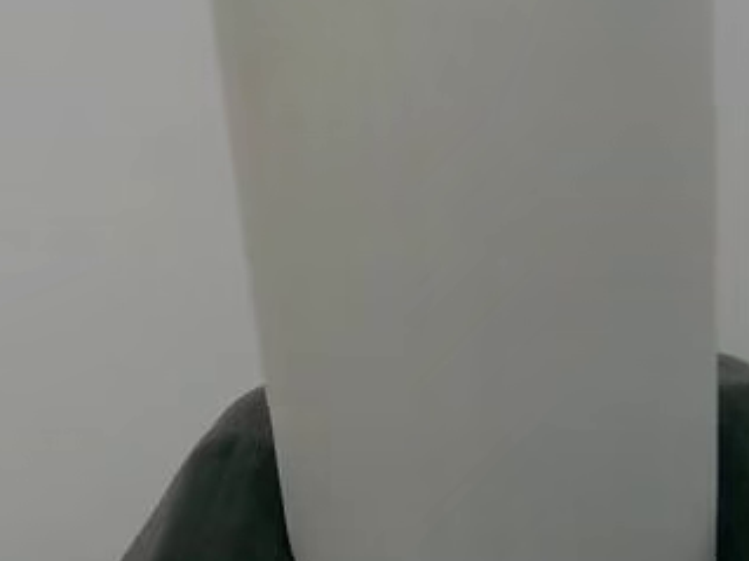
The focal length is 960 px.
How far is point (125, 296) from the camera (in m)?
0.535
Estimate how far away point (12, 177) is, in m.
0.478
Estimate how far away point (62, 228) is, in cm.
50.1
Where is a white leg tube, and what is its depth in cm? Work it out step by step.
Pixel: (444, 433)
Edge pixels: (262, 328), (712, 320)
Span in the image = sqrt((712 - 262)^2 + (328 - 320)^2) = 450 px
Real span: about 3.1 cm
Depth = focal length * real span / span in the image = 960 * 3.1 / 450 = 6.6 cm
